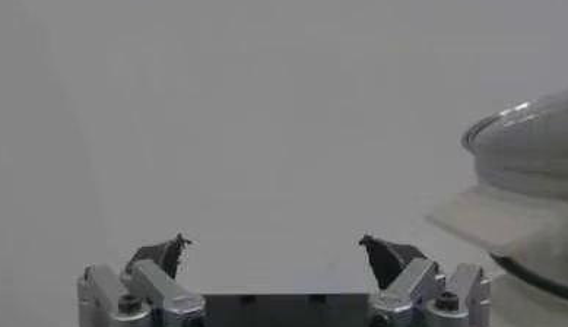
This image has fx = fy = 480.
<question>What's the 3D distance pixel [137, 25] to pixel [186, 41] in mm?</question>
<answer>Around 57 mm.</answer>
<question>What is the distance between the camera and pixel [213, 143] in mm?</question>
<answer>Around 564 mm.</answer>
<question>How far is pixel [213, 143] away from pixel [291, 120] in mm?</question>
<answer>Around 95 mm.</answer>
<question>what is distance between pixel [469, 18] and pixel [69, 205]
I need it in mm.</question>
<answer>Around 516 mm.</answer>
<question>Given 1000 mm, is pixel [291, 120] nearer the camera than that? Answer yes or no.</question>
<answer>Yes.</answer>
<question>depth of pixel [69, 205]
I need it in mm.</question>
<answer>Around 569 mm.</answer>
